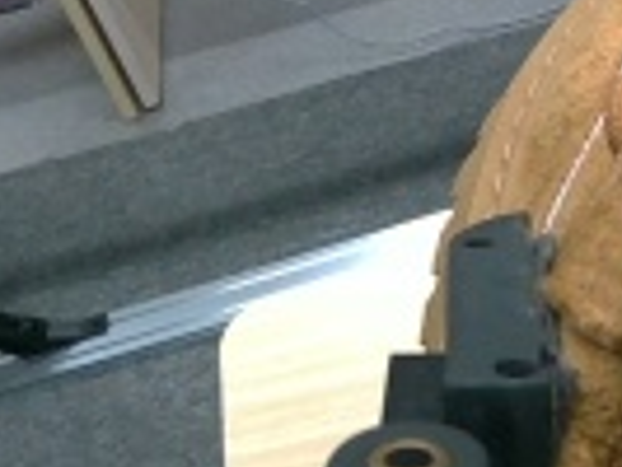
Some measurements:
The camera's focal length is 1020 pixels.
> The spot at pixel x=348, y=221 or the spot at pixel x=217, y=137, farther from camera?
spot at pixel x=217, y=137
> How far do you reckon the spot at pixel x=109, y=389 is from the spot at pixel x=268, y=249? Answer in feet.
1.0
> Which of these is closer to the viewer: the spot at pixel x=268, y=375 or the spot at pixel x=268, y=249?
spot at pixel x=268, y=375
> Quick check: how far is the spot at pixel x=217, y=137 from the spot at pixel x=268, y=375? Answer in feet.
4.2
